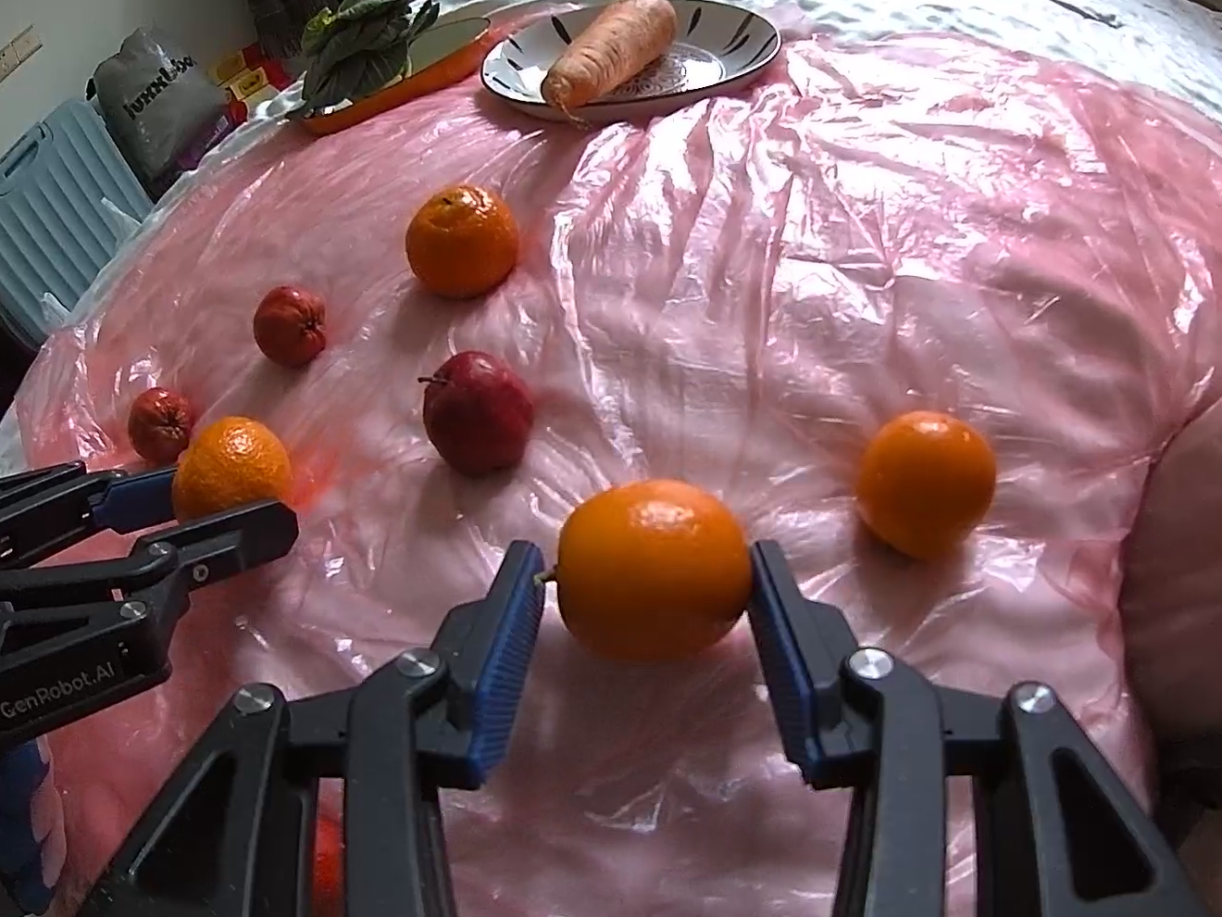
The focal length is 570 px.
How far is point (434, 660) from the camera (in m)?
0.078
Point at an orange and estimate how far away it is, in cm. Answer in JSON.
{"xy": [650, 557], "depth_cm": 10.4}
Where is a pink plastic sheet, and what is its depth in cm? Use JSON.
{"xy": [1030, 247], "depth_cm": 17.6}
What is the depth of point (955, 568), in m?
0.128
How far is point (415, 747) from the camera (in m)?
0.062
